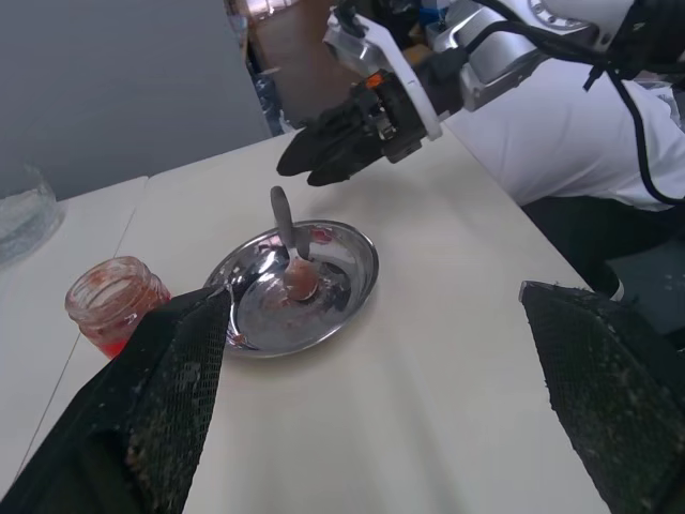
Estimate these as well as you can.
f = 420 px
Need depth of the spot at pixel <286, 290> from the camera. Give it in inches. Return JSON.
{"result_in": 13.2}

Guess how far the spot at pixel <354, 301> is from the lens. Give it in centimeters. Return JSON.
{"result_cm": 30.2}

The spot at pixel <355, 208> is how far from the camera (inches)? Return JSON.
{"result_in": 16.0}

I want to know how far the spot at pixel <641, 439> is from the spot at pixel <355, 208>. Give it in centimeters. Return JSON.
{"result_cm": 35.4}

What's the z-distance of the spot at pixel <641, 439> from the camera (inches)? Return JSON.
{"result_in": 2.4}

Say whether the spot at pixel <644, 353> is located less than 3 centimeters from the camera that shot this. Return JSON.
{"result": false}

